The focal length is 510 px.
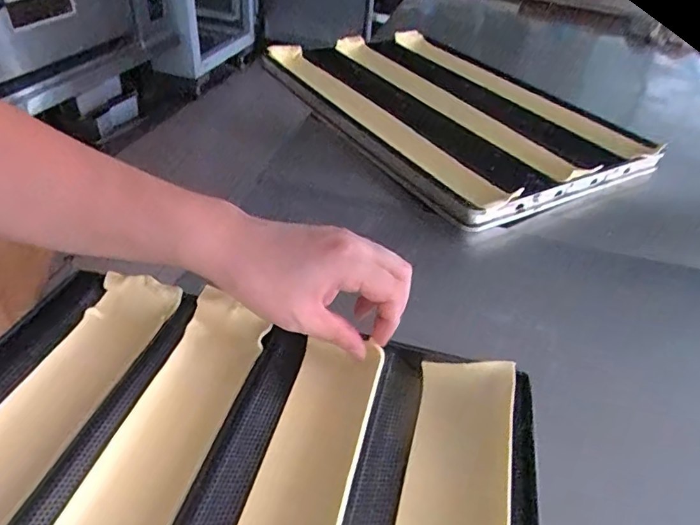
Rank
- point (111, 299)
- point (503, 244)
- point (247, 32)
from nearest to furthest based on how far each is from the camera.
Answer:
1. point (111, 299)
2. point (503, 244)
3. point (247, 32)

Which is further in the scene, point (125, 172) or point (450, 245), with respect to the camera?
point (450, 245)

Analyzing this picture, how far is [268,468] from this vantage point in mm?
447

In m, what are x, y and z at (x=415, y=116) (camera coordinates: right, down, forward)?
(0.112, -0.250, 0.874)

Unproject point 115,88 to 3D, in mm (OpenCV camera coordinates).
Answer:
(-1054, -781, 2300)

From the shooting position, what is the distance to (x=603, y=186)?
0.705 meters

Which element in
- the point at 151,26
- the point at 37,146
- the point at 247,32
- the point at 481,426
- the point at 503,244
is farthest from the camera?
the point at 247,32

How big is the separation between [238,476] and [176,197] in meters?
0.232

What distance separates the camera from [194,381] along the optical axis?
0.430m

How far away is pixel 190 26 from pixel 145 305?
2.298m

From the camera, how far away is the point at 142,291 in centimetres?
44.2

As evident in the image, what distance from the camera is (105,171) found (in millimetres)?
367

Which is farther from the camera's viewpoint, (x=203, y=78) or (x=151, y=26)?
(x=203, y=78)

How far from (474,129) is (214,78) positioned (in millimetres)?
2020

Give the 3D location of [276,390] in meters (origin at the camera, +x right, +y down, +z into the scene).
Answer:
(-0.059, 0.103, 0.412)

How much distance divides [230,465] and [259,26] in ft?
8.047

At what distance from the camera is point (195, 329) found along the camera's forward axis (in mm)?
427

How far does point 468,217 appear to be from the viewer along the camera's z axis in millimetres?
603

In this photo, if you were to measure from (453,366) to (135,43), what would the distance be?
232.0 centimetres

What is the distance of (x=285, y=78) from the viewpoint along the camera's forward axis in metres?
0.914

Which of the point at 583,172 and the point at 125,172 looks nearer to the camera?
the point at 125,172

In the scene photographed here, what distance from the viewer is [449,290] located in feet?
2.384

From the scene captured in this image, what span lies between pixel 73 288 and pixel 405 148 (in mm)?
444
